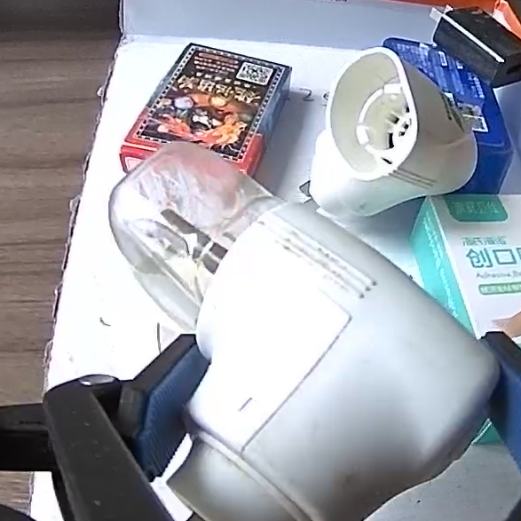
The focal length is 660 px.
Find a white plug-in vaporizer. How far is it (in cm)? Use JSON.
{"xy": [343, 389], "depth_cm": 10.9}
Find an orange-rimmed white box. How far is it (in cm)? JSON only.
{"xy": [303, 20], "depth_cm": 37.8}
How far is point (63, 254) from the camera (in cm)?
25.3
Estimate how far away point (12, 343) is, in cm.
22.0
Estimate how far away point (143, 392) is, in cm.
10.4
